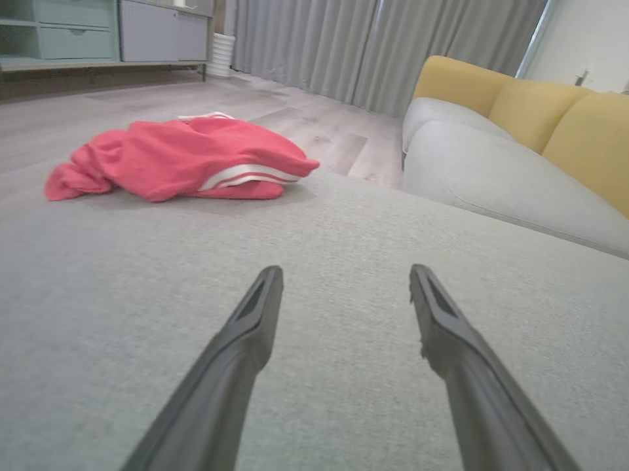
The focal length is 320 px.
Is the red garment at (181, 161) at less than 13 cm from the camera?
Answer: no
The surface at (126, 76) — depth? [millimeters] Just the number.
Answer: 2410
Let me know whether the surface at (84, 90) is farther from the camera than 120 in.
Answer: no
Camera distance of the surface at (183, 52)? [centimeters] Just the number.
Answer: 245.5
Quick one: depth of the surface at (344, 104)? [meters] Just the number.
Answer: 3.435
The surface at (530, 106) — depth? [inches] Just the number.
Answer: 68.6
